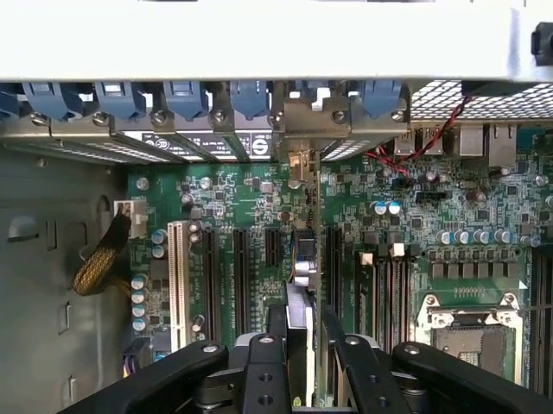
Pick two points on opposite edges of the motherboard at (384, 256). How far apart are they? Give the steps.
True size: about 27.3 cm
Edges: (131, 256), (532, 256)
Size in pixels = 532 - 131 = 401 px
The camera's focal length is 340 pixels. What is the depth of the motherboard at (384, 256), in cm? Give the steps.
Depth = focal length * true size / size in pixels = 340 * 27.3 / 401 = 23.1 cm
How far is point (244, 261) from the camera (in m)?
0.223
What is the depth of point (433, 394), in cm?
9.2
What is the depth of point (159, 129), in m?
0.117
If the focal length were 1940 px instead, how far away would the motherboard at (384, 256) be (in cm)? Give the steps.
Depth = focal length * true size / size in pixels = 1940 * 27.3 / 401 = 132.1 cm
